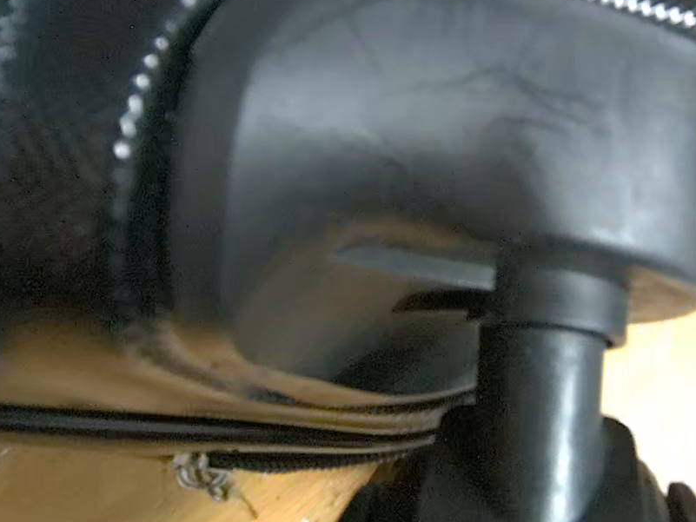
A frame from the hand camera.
<question>Estimate, in the real 3D scene, the distance from point (7, 513) to point (627, 91). Use a full sentence.</question>
<answer>The distance separating point (7, 513) and point (627, 91) is roughly 257 mm.</answer>
<question>What's the 3D distance point (672, 511) to point (260, 519)? Use a full sentence.</question>
<answer>The estimated distance from point (260, 519) to point (672, 511) is 194 mm.</answer>
<question>what depth is point (7, 513) at
Use a full sentence.</question>
<answer>Point (7, 513) is at a depth of 248 mm.</answer>
<question>Taking depth into account, what's the distance between point (170, 492) and point (379, 28)? Tell me briefly.</question>
<answer>Straight-line distance, point (170, 492) to point (379, 28): 226 mm.</answer>
<question>Let me know the depth of point (627, 91). Use a full sentence.</question>
<answer>The depth of point (627, 91) is 52 mm.</answer>
<question>Check whether the distance from the camera to point (379, 28) is below 90 mm. Reply YES or NO.</question>
<answer>YES</answer>
<question>From where this photo was taken, how far away is point (672, 511)? Use a full sentence.</question>
<answer>Point (672, 511) appears at a camera distance of 75 mm.</answer>
<question>How far from the camera would you say point (593, 373) is? Use a full sentence.</question>
<answer>Point (593, 373) sits 63 mm from the camera.</answer>
